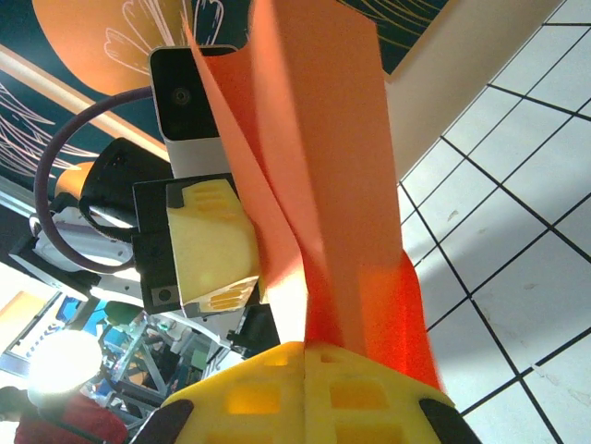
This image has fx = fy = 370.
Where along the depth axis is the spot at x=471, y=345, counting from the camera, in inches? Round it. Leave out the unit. 14
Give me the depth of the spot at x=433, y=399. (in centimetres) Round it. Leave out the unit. 6
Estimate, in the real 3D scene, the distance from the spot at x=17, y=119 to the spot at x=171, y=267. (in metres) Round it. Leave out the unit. 0.76
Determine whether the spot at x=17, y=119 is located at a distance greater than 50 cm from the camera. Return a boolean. True
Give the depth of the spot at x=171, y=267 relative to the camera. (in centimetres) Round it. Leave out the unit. 18
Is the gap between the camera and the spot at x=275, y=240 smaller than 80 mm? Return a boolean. False
